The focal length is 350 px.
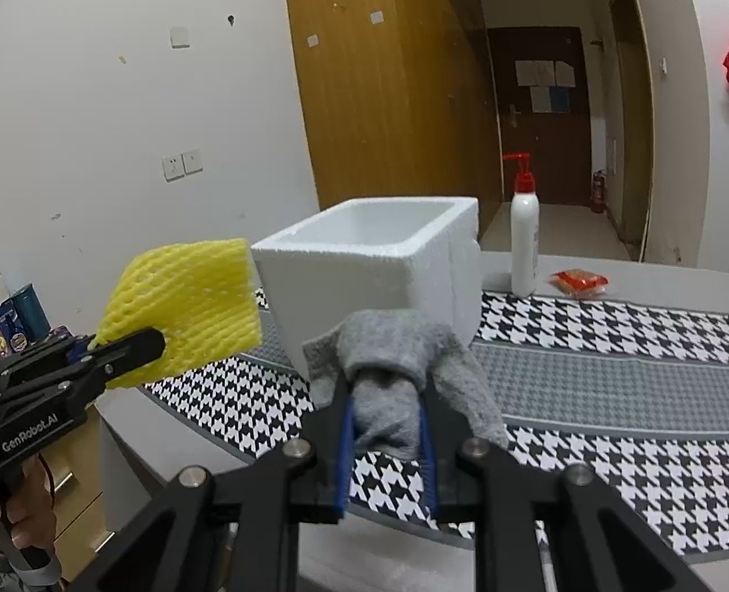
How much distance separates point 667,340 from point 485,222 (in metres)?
2.617

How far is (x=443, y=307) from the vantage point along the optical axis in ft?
0.896

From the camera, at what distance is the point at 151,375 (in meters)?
0.166

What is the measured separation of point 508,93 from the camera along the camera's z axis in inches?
113.50

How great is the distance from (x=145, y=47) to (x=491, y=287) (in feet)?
4.227

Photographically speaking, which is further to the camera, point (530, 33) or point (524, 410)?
point (530, 33)

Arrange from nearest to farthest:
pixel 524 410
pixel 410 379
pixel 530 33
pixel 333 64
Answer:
pixel 410 379 → pixel 524 410 → pixel 333 64 → pixel 530 33

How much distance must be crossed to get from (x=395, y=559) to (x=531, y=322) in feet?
1.005

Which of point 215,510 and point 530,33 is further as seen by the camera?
point 530,33

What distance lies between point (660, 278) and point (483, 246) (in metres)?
2.150

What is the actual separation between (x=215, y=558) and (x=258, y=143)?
4.931 ft

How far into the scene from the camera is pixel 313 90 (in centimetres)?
142.4

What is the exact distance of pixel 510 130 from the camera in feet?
10.068

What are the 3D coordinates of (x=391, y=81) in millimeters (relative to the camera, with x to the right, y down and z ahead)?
(99, -893, 1245)

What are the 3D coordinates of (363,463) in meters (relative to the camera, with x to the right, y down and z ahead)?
(-0.002, 0.134, 0.256)

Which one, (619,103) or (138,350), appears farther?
(619,103)

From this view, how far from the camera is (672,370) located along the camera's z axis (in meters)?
0.246

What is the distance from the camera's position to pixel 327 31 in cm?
123.6

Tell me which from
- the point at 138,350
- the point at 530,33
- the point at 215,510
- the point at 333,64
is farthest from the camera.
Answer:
the point at 530,33

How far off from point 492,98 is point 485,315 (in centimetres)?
331.5

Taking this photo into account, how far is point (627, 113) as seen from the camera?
166.8 cm

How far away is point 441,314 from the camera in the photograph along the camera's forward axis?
0.273 metres

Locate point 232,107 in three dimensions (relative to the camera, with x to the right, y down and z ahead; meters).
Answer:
(-0.536, -0.744, 1.158)
